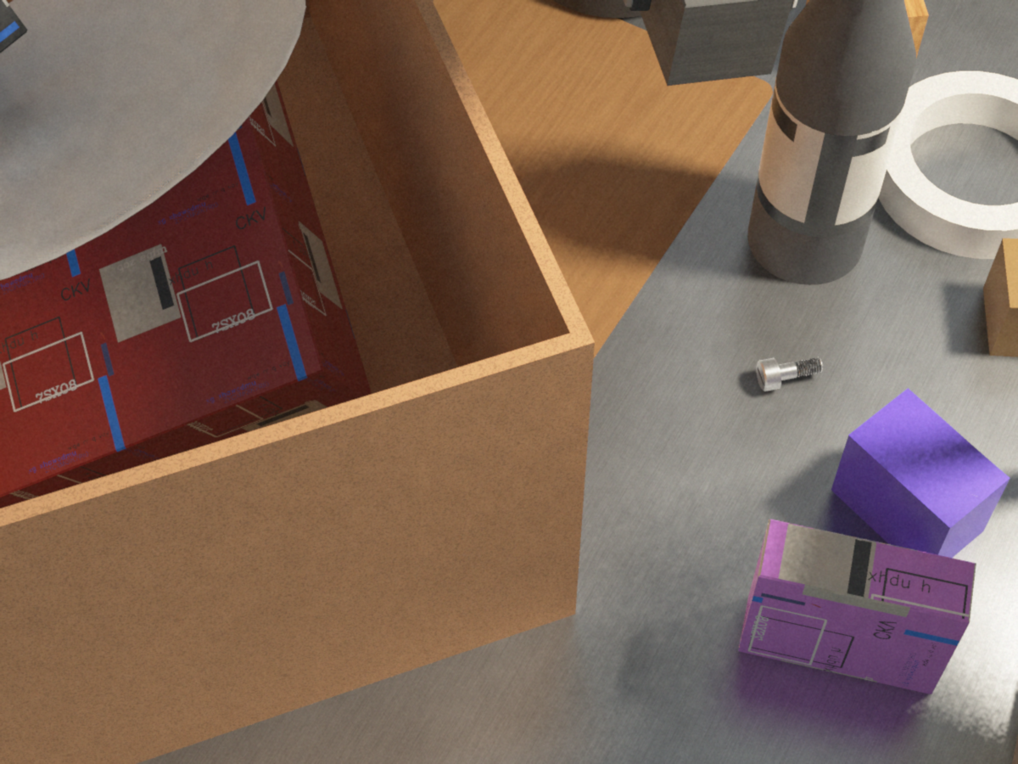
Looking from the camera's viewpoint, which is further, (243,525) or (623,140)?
(623,140)

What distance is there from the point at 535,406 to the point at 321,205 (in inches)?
12.71

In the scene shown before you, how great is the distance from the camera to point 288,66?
0.95 m

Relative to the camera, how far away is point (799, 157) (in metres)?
0.80

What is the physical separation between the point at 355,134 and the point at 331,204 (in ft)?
0.16

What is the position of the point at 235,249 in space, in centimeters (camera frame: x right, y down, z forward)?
(-11.5, -5.6, 72.4)

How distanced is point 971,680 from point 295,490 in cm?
33.4

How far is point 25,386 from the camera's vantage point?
0.73 metres

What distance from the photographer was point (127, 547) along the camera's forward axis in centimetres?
59.2

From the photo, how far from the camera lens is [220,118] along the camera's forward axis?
666 mm

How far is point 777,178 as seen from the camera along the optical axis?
32.45 inches

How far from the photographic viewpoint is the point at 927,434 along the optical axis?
769 mm

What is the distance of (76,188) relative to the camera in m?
0.68

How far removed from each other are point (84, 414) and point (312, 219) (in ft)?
0.45

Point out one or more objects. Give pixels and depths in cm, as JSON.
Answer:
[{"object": "box", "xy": [857, 606], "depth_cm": 70.4}, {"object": "bolt", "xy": [785, 371], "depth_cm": 83.4}]

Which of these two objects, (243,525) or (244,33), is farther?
(244,33)

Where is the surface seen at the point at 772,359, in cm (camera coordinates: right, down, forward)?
(12.8, -1.1, 83.4)

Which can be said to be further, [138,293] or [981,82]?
[981,82]
